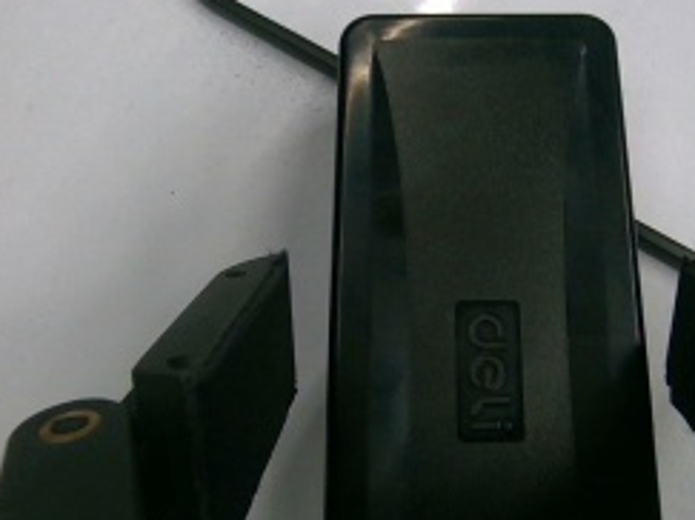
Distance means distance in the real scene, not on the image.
Operator: How far off is pixel <610, 490> from pixel <559, 395>?
Robot: 0.6 inches or so.
Operator: How much more distant from the viewpoint is pixel <258, 230> than pixel <610, 490>?
Robot: 1.9 inches, approximately.
Operator: Would you say pixel <559, 395> or pixel <241, 230> is farther from the camera?
Robot: Looks like pixel <241, 230>.
Operator: Which is the closer of the two, pixel <479, 358> or pixel <218, 198>?
Robot: Pixel <479, 358>, by the look of it.
